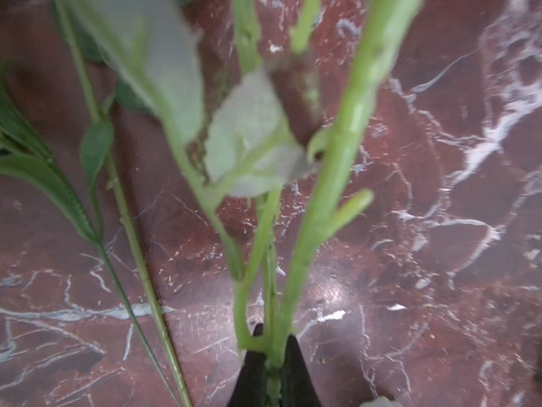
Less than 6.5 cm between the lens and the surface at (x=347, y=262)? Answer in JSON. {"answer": false}
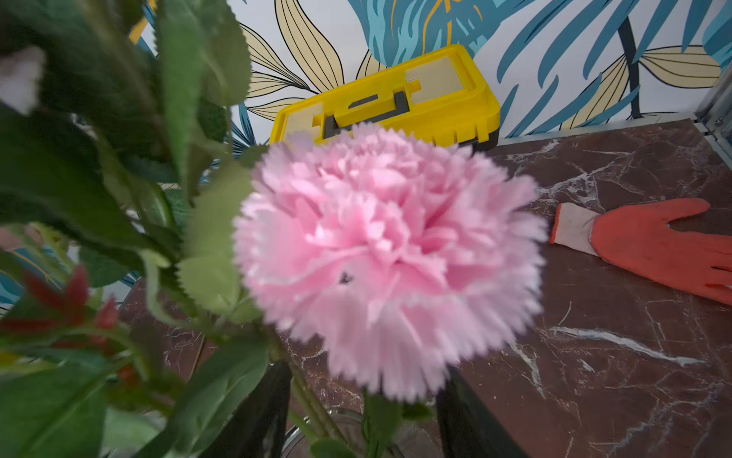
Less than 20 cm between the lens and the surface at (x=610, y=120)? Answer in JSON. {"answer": false}
